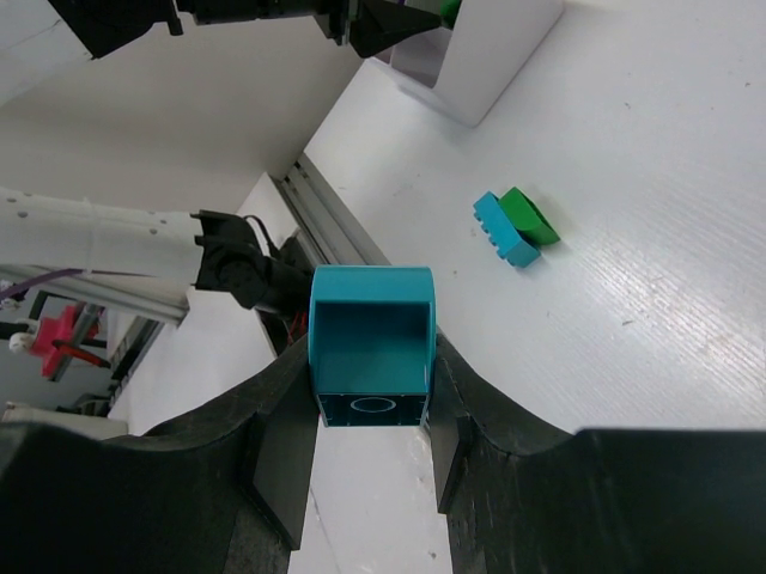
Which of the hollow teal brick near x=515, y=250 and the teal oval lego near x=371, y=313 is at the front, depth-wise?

The teal oval lego.

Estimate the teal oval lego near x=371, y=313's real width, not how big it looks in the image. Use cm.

3.4 cm.

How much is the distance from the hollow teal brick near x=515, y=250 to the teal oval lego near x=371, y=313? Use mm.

265 mm.

